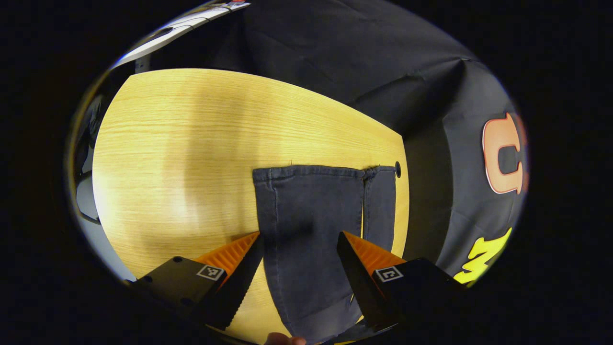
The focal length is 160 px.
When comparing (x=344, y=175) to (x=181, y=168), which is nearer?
(x=181, y=168)

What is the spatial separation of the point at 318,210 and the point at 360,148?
178mm

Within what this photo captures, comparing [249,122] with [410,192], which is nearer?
[249,122]

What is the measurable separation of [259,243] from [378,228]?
270 mm

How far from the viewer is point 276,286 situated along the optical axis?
0.15 m

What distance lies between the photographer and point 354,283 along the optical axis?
8.3 cm

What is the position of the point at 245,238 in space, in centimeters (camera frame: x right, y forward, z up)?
(-5.7, 12.5, -6.7)

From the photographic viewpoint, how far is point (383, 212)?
1.037 ft

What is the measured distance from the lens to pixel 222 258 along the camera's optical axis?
0.08 meters

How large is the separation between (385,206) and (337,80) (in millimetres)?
554

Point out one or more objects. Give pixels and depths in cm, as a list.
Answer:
- cuffs [325,172]: 22.0 cm
- table [191,143]: 11.5 cm

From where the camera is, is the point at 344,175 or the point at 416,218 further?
the point at 416,218

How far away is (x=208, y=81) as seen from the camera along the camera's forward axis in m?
0.12

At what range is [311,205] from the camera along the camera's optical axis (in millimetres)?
197

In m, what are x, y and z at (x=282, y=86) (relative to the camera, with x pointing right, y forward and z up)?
(-0.035, 0.189, 0.147)

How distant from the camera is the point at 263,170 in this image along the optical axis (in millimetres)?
162

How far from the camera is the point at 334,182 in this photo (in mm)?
229

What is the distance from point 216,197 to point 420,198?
66.2 cm
